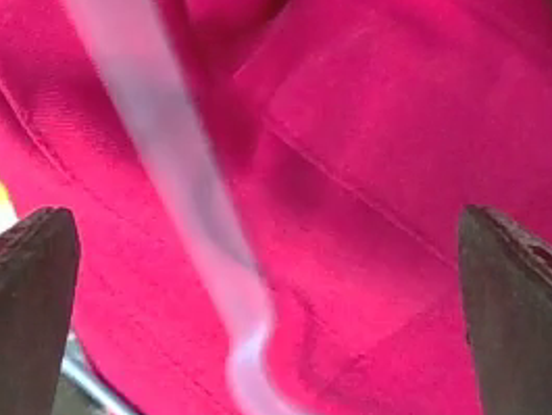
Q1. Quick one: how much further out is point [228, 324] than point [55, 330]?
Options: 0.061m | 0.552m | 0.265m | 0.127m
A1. 0.061m

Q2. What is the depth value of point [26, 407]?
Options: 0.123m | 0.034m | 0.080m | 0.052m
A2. 0.123m

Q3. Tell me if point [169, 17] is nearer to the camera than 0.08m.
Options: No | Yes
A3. No

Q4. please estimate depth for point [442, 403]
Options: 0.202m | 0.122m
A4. 0.202m

